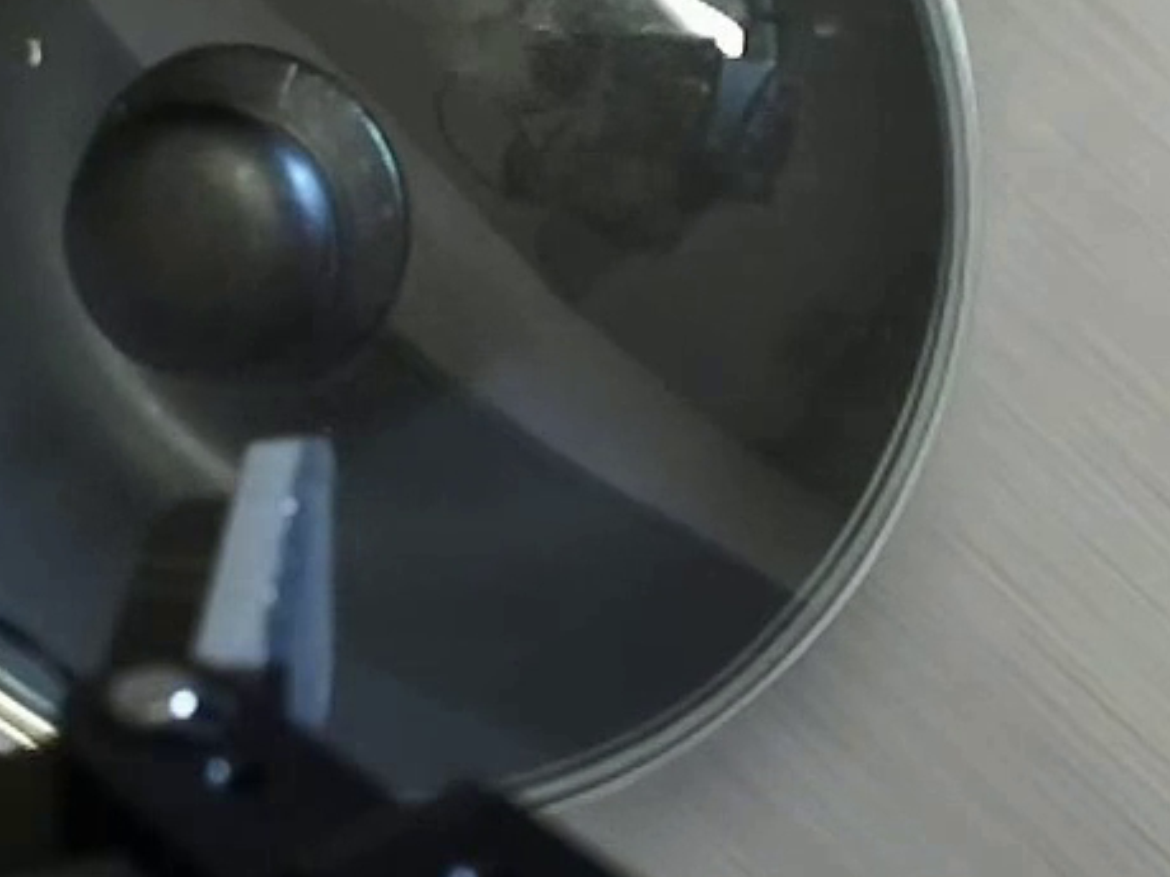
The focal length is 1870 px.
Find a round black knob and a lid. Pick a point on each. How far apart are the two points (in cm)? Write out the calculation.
Round black knob: pixel (235, 227), depth ≈ 28.6 cm
Lid: pixel (392, 176), depth ≈ 30.4 cm
Gap in the image plane ≈ 2.5 cm
Depth gap = 30.4 − 28.6 = 1.8 cm
Distance = √(gap in the image plane² + depth gap²) = √(2.5² + 1.8²) = 3.1 cm
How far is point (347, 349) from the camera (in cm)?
30.2
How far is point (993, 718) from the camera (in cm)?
43.9
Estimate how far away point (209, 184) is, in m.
0.286
